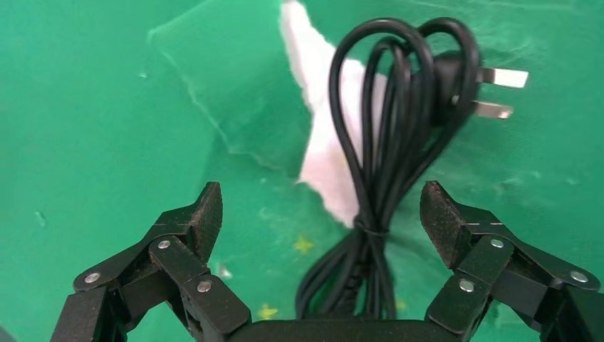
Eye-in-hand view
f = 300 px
[request] From where this photo was taken, how far away is the spot at x=51, y=130? (in mm) Format: JSON
[reply] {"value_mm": 222}
[request] Estimate depth: the spot at x=308, y=179. (in mm) Format: JSON
[reply] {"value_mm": 187}
[request] closest to cam between the spot at x=193, y=283 and the spot at x=211, y=120? Format: JSON
[reply] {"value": "spot at x=193, y=283"}
[request] Of the spot at x=68, y=265 and the spot at x=471, y=299, which sits deeper in the scene? Format: JSON
[reply] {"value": "spot at x=68, y=265"}
[request] what is distance of the spot at x=198, y=85 to the camera
(in mm) Format: JSON
[reply] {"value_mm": 189}
